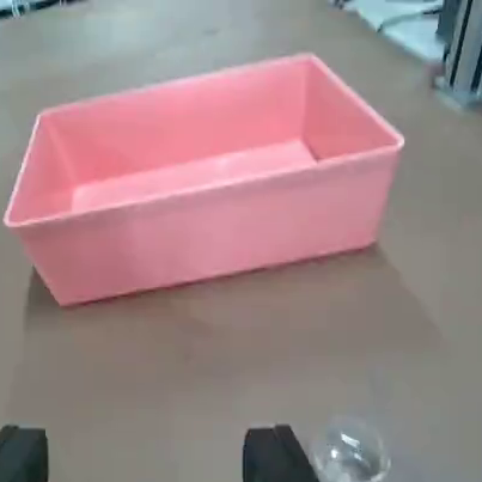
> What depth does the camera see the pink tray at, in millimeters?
Maybe 357 mm.
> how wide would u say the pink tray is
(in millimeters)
Just about 318 mm.
